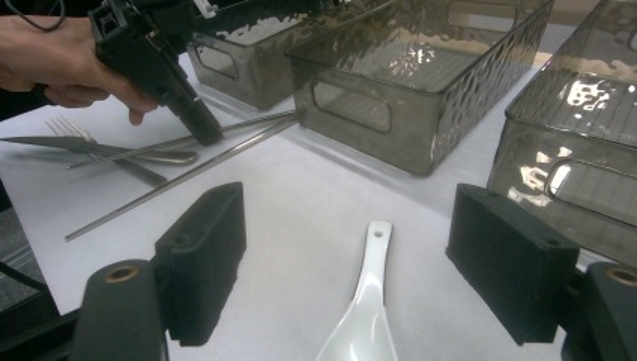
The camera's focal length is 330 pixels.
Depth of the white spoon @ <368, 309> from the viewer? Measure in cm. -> 18.5 cm.
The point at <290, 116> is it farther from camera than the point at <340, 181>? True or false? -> True.
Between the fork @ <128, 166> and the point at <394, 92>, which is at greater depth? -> The fork @ <128, 166>.
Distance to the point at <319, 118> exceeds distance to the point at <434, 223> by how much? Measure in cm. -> 8.1 cm.
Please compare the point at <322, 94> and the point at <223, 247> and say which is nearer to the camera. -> The point at <223, 247>.
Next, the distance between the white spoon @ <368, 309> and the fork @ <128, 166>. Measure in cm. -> 26.9 cm.
